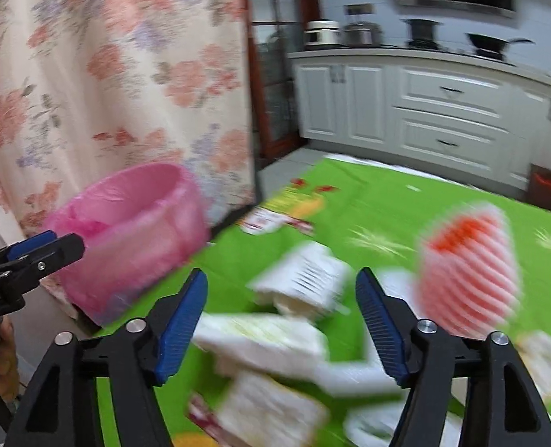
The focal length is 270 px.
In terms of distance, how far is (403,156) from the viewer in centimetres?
158.0

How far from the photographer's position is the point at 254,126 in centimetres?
196.7

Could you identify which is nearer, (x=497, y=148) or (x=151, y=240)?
(x=151, y=240)

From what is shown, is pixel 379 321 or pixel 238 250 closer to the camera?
pixel 379 321

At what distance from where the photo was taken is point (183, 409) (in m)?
0.169

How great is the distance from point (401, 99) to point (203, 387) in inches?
66.25

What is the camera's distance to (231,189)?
0.718 meters

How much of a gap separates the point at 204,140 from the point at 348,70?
134.0 cm

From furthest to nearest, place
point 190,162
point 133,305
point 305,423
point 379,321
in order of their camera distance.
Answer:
point 190,162 > point 133,305 > point 305,423 > point 379,321

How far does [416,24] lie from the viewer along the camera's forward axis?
1156 millimetres

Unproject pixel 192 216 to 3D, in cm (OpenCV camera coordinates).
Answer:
(-10.3, -0.8, 32.0)

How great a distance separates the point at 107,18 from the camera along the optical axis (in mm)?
306

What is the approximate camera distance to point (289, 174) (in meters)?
1.830

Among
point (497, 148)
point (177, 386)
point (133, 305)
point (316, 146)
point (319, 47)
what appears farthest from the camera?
point (316, 146)

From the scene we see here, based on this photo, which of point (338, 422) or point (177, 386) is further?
point (177, 386)

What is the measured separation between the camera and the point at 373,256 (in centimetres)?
27.2

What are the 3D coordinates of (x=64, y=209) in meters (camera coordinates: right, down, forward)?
(-0.342, -0.016, 0.333)

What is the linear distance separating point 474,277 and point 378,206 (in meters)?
0.217

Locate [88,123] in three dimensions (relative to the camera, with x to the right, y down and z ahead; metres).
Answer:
(-0.371, -0.189, 0.403)

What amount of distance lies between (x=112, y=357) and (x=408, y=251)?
283 millimetres

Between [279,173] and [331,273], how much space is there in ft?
5.546

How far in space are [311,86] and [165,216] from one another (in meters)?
1.793

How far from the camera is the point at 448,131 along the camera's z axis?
4.111ft
